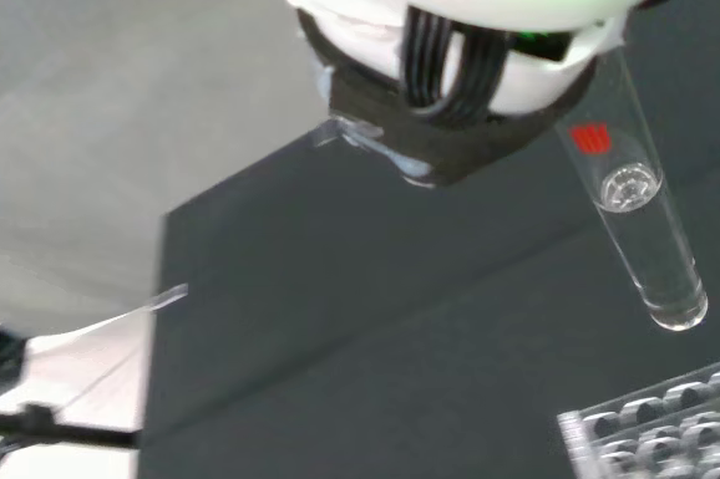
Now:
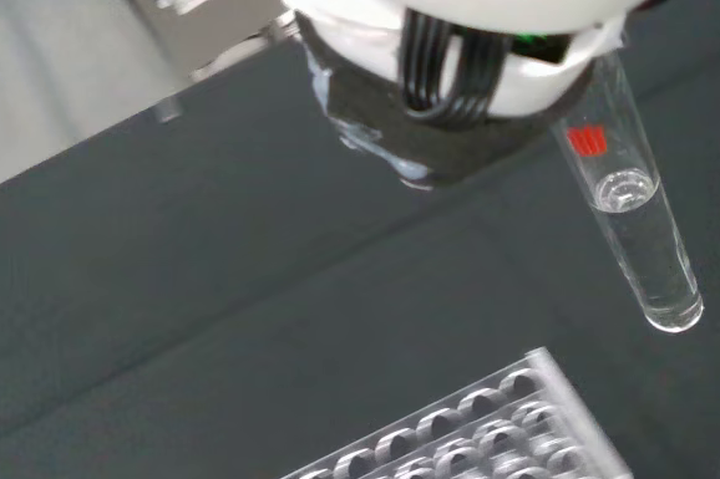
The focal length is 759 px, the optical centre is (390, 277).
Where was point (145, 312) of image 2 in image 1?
[534, 209]
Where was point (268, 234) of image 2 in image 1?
[660, 131]
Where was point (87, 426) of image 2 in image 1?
[491, 309]
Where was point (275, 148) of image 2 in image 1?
[659, 45]
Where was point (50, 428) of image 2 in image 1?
[455, 309]
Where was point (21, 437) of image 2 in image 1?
[429, 316]
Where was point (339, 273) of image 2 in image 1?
out of view
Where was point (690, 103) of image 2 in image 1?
out of view
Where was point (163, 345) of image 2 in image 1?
[557, 239]
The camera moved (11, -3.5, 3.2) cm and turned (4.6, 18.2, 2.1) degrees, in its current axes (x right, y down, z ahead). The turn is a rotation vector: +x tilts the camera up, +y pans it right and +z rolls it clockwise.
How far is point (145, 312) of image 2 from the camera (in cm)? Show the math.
Same point in image 1: (534, 209)
Lens distortion: small
Corrected for the turn = (534, 209) rotated by (-4.6, -18.2, -2.1) degrees = (289, 270)
Disparity in x = 289 - 145 = 144 px
Pixels from centre = 289 - 390 = -101 px
Depth = (focal length · move right - pixels from centre · move ahead) / disparity = (759 · 11 - (-101) · 3.2) / 144 = (8349 - (-323.2)) / 144 = 8672.2 / 144 = 60.2 cm
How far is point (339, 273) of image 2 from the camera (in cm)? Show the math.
Same point in image 1: out of view, so can't triangulate
Estimated depth ≈ 57.9 cm
